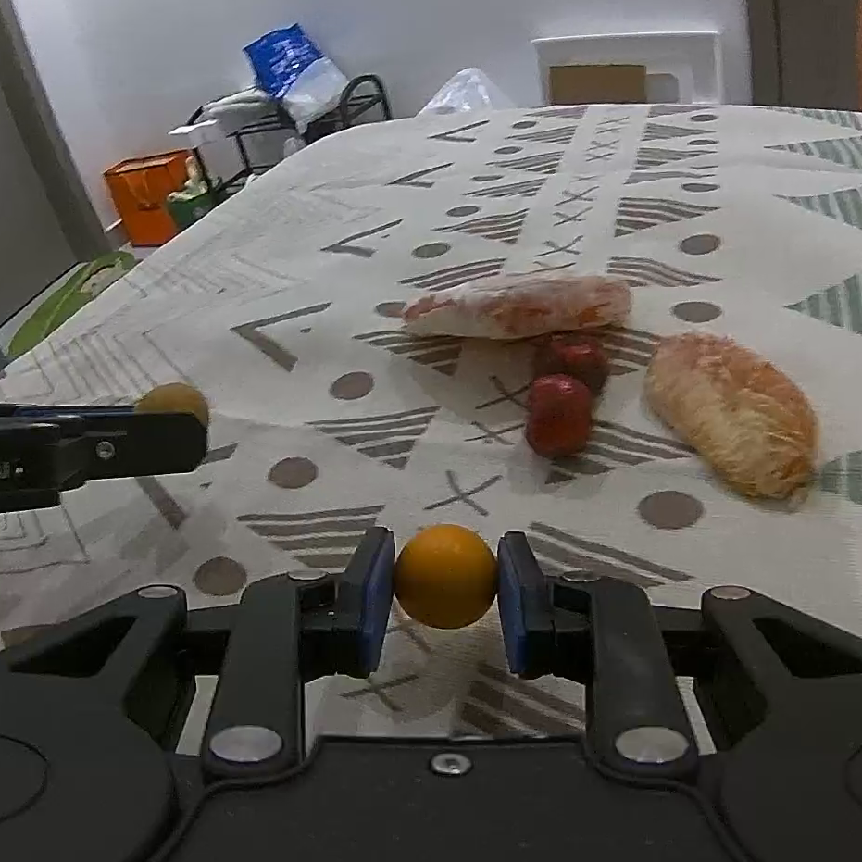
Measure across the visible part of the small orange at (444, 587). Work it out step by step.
Physical span: about 2.0 cm
Edge pixels: (444, 524), (444, 629)
Apparent span = 629 - 524 = 105 px
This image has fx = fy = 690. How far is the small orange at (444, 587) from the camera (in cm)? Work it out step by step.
Depth = focal length * physical span / apparent span = 690 * 2.0 / 105 = 13.1 cm
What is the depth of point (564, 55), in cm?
155.0
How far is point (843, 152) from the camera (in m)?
0.334
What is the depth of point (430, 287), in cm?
30.3
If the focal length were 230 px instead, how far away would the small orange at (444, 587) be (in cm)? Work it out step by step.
Depth = focal length * physical span / apparent span = 230 * 2.0 / 105 = 4.4 cm
